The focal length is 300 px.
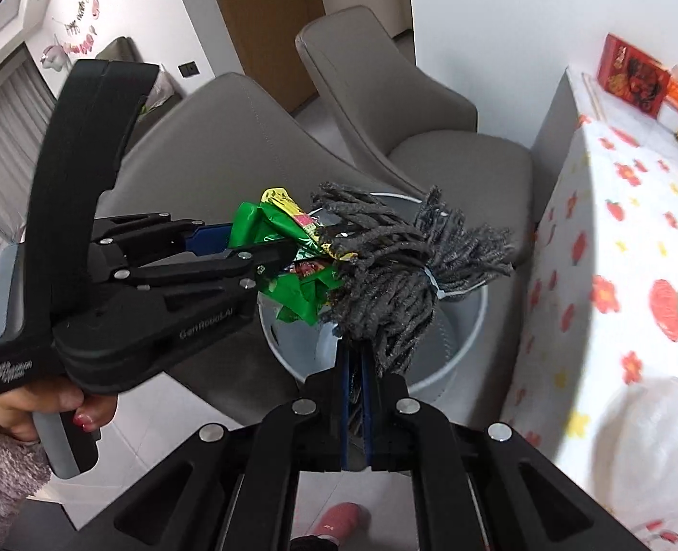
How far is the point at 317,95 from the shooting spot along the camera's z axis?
2.047 m

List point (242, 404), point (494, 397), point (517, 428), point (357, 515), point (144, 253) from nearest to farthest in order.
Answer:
point (144, 253) → point (517, 428) → point (242, 404) → point (494, 397) → point (357, 515)

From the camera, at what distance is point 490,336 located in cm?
50.0

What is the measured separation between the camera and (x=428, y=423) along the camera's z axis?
7.3 cm

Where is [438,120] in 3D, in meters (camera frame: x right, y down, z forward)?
(0.311, -0.491, 0.811)

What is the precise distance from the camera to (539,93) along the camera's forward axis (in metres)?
0.615

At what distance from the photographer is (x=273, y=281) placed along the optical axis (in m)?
0.176

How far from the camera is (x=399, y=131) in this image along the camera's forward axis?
2.680 feet

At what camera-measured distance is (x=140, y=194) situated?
0.936 ft

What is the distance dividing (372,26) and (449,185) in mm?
490

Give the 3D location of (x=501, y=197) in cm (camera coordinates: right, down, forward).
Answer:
(41.0, -19.8, 65.4)

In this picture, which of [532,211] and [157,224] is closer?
[157,224]

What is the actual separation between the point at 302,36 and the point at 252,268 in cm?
52.7

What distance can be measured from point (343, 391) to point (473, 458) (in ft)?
0.155

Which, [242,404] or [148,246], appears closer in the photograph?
[148,246]

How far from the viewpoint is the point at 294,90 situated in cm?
183.9

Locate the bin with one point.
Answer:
(469,322)

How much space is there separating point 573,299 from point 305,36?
2.002 feet

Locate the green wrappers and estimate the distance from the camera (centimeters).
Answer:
(301, 279), 17.9 centimeters
